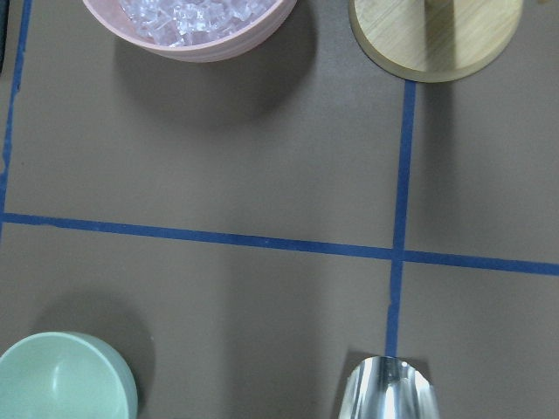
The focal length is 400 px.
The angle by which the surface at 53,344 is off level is 60°.
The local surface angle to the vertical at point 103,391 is 83°.
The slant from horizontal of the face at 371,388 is 17°.
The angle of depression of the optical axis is 81°.
